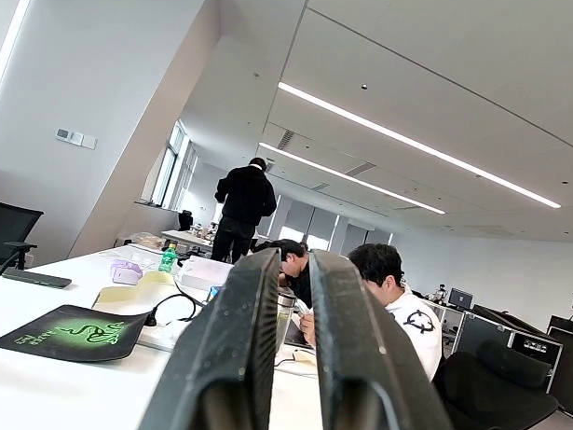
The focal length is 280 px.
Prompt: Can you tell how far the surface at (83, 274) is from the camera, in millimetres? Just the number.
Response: 1023

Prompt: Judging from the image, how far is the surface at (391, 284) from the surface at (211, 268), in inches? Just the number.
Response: 33.2

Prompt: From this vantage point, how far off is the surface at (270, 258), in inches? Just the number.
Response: 3.3

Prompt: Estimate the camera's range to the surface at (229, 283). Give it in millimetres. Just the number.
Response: 71

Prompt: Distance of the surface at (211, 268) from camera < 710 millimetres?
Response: No.

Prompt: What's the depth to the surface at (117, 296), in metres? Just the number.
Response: 0.839

